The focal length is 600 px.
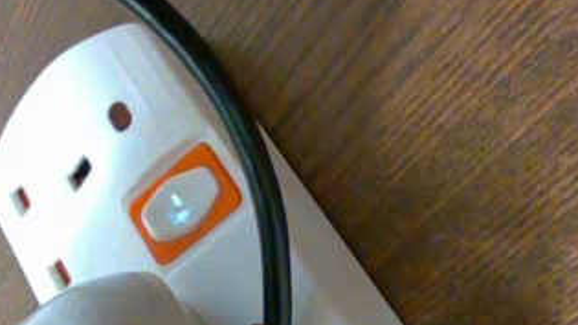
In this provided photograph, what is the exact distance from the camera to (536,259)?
3.96 inches

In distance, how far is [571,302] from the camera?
9.7 cm

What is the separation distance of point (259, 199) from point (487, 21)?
0.167 ft

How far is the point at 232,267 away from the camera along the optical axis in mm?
109

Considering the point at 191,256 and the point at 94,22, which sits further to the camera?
the point at 94,22

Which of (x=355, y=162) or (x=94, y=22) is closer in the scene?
(x=355, y=162)

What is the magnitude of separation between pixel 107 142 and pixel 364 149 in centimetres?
5.3

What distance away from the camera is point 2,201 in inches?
5.93

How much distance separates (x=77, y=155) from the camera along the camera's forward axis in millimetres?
131

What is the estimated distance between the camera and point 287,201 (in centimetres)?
11.8

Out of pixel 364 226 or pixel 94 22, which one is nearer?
pixel 364 226

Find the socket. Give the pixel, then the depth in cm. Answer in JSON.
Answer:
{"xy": [125, 151], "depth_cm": 12.3}

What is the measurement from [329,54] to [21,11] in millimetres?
114

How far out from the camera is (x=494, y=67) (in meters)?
0.10

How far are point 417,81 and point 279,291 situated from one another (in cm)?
4.7

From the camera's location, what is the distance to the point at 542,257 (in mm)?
100

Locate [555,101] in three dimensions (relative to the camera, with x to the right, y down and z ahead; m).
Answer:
(0.045, -0.010, 0.099)

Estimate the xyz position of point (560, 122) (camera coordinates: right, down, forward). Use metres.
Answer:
(0.046, -0.007, 0.099)
